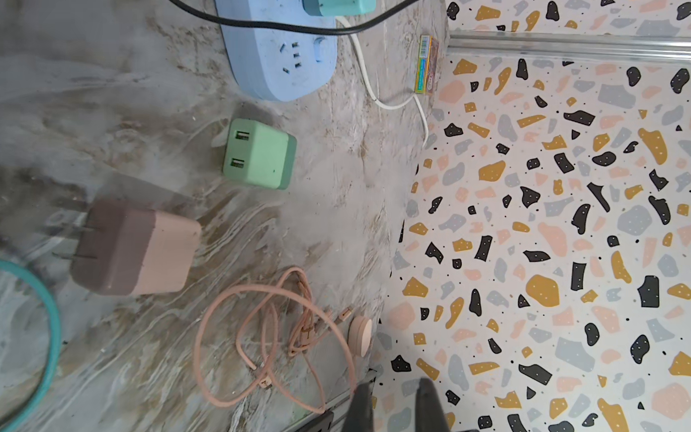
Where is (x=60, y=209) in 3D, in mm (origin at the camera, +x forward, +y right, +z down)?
(172, -128, -3)

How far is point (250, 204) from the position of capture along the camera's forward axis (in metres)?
0.280

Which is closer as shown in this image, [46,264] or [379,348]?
[46,264]

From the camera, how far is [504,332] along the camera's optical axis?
65.1 cm

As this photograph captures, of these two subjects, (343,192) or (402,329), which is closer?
(343,192)

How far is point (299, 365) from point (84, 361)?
0.244m

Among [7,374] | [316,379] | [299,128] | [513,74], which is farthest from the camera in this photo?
[513,74]

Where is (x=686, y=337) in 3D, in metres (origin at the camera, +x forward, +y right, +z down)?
(0.544, 0.620, 0.207)

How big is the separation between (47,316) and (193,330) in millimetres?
92

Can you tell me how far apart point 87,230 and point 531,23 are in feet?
2.667

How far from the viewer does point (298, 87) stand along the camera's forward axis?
9.97 inches

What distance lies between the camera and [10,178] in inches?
6.09

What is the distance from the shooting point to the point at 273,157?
25.1 cm

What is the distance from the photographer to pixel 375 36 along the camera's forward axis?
411 millimetres

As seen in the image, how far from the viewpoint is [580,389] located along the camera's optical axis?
592mm

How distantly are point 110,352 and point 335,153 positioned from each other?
25.1 cm

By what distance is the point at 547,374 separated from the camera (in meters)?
0.614

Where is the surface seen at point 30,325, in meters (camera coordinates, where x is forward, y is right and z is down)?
(0.172, -0.139, 0.045)

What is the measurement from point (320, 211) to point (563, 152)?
58.2cm

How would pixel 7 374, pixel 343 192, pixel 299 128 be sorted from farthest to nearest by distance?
pixel 343 192
pixel 299 128
pixel 7 374

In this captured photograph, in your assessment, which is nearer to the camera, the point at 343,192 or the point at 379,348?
the point at 343,192

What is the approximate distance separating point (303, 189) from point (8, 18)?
21.8 cm
